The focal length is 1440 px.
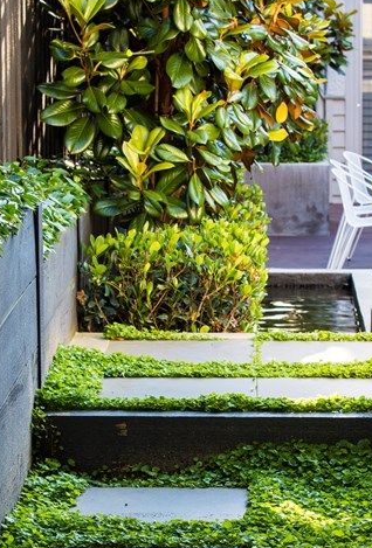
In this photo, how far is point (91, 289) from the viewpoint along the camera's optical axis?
785cm

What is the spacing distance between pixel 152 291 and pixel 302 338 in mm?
917

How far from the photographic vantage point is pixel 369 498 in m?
5.19

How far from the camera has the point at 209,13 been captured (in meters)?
8.22

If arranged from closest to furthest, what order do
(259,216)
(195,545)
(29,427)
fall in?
(195,545) < (29,427) < (259,216)

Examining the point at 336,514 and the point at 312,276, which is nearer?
the point at 336,514

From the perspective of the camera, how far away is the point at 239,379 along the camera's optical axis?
6282 millimetres

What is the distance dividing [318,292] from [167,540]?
563cm

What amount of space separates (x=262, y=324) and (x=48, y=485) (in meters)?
3.50

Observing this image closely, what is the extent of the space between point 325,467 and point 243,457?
35 cm

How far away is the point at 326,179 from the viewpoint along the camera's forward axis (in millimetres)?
15051

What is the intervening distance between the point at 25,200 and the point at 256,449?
137 centimetres

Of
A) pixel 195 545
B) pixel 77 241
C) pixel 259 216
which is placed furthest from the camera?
pixel 259 216

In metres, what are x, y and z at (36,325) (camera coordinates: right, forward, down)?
(-0.61, 5.92, 0.21)

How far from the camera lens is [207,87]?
8.44m

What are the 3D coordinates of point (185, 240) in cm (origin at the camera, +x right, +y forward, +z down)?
(0, 781, -18)

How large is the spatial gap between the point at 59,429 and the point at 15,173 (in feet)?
4.51

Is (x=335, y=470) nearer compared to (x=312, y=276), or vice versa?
(x=335, y=470)

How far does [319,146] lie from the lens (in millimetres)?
15920

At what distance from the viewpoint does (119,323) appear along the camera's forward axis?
788cm

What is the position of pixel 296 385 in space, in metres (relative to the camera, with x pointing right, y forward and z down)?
(0.48, 6.20, 0.48)

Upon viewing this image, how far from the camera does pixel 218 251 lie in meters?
7.78

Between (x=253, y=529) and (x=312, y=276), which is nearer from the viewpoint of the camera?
(x=253, y=529)
